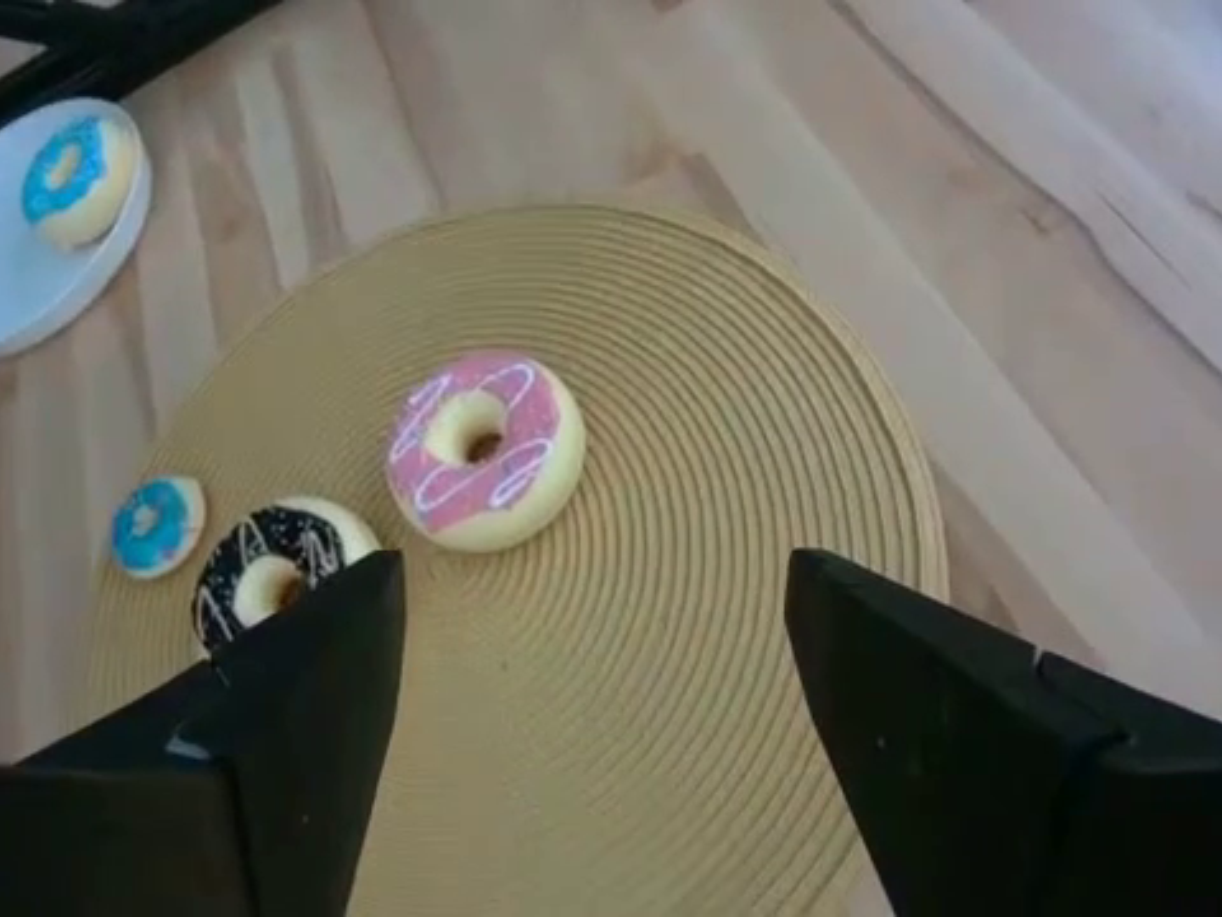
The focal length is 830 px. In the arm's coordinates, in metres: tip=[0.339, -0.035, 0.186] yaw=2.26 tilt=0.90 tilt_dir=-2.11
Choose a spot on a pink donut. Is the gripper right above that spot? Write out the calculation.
Pink donut: pixel (484, 454)
Going straight down, the gripper lands at: (793, 757)
Offset right in the image ≈ -0.106 m
Offset up in the image ≈ 0.120 m
Image right, in the arm's axes = (cos(yaw), sin(yaw)) = (cos(2.26), sin(2.26)) = (-0.636, 0.772)
Image up, in the arm's axes = (-sin(yaw), cos(yaw)) = (-0.772, -0.636)
Move = offset right * image right + offset up * image up = -0.106 * (-0.636, 0.772) + 0.120 * (-0.772, -0.636) = (-0.025, -0.158) m
New position = tip + move = (0.339, -0.035) + (-0.025, -0.158) = (0.314, -0.193) m
Distance to move = sqrt((-0.025)^2 + (-0.158)^2) = 0.160 m
Lined up (within 0.02 m)? 0.160 >= 0.02, so no
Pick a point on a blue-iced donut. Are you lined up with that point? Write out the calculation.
Blue-iced donut: pixel (159, 526)
Going straight down, the gripper lands at: (793, 757)
Offset right in the image ≈ -0.265 m
Offset up in the image ≈ 0.107 m
Image right, in the arm's axes = (cos(yaw), sin(yaw)) = (cos(2.26), sin(2.26)) = (-0.636, 0.772)
Image up, in the arm's axes = (-sin(yaw), cos(yaw)) = (-0.772, -0.636)
Move = offset right * image right + offset up * image up = -0.265 * (-0.636, 0.772) + 0.107 * (-0.772, -0.636) = (0.086, -0.273) m
New position = tip + move = (0.339, -0.035) + (0.086, -0.273) = (0.425, -0.308) m
Distance to move = sqrt(0.086^2 + (-0.273)^2) = 0.286 m
Lined up (within 0.02 m)? 0.286 >= 0.02, so no
